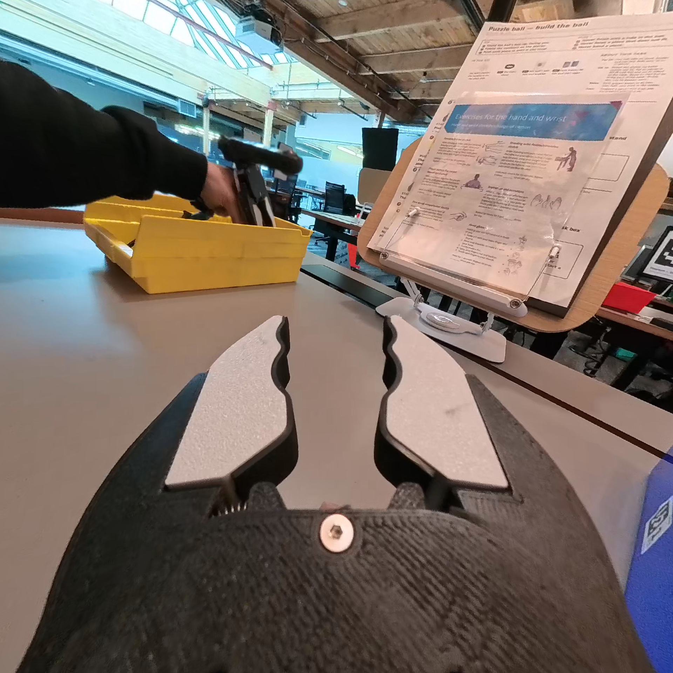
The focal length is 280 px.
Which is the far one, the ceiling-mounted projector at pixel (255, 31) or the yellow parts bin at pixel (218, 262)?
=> The ceiling-mounted projector.
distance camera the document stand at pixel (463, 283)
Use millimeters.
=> ~375 mm.
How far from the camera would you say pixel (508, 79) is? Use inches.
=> ~17.1 in.
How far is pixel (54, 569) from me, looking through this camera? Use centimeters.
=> ~12.5 cm.
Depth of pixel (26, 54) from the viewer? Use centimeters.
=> ~439.4 cm.
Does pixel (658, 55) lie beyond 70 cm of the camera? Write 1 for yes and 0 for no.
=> 0
